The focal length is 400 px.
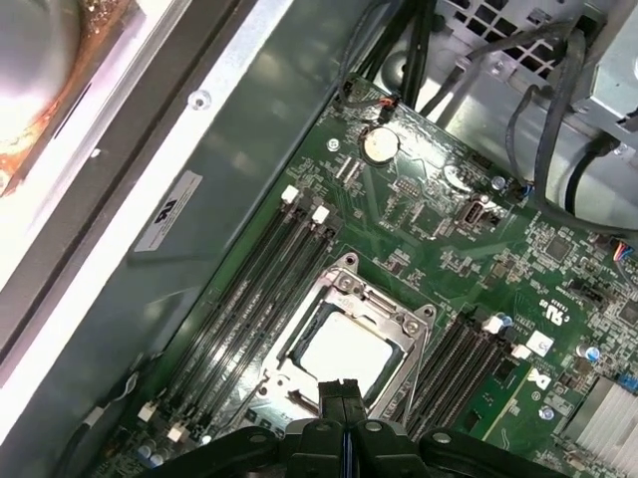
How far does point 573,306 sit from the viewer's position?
235 millimetres

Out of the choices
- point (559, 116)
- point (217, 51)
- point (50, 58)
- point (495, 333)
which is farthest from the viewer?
point (50, 58)

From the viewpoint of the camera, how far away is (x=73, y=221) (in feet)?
0.282

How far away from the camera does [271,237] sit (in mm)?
234

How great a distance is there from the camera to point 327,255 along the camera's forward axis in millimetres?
236

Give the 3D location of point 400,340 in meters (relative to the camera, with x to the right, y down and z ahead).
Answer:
(0.048, 0.056, 0.228)

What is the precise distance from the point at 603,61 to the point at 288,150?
0.494 feet

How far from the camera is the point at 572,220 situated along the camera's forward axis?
0.743 feet

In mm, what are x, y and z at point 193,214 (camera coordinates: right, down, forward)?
(-46, -11, 149)

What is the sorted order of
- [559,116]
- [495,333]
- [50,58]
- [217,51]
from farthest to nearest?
[50,58] > [495,333] > [559,116] > [217,51]

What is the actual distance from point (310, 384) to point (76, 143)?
0.217m

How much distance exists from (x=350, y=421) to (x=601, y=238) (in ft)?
0.672

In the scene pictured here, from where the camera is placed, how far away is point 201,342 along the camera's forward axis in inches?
9.25

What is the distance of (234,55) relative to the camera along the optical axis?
87 mm

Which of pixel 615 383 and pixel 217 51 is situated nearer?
pixel 217 51

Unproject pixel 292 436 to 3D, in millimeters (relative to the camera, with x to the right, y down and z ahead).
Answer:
(-7, 53, 108)

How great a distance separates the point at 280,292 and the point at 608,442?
20.7 cm

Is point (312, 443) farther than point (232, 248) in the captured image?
No

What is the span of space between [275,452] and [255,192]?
145mm

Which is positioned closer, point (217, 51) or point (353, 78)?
point (217, 51)

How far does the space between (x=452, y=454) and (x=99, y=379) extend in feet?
0.488

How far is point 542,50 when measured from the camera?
220 mm

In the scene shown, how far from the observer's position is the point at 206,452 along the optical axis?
97mm
